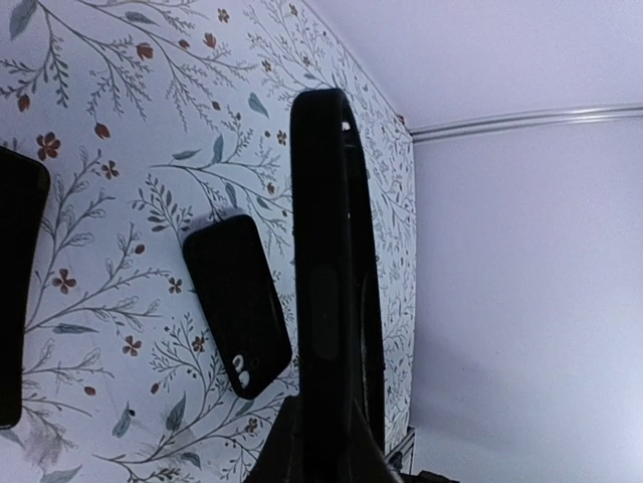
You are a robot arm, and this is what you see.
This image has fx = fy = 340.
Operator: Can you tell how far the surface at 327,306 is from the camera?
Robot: 6.7 centimetres
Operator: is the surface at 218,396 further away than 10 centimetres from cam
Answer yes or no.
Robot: Yes
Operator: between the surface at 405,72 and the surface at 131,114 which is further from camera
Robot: The surface at 405,72
